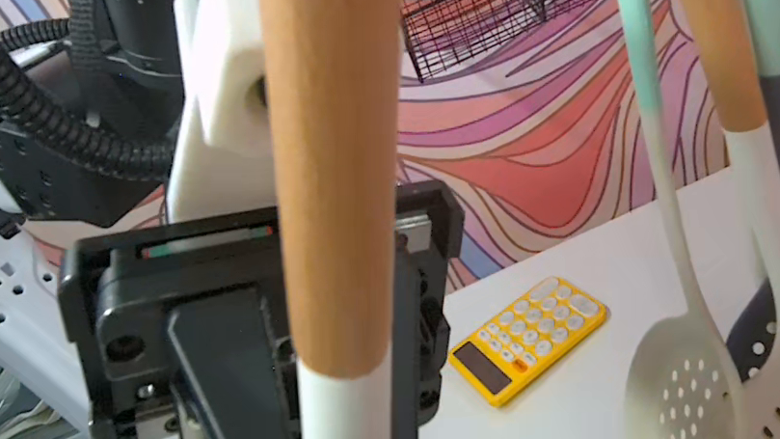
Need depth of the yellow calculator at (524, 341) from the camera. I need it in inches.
Roughly 24.0 inches.
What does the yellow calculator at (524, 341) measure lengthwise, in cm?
My estimate is 13.8 centimetres.
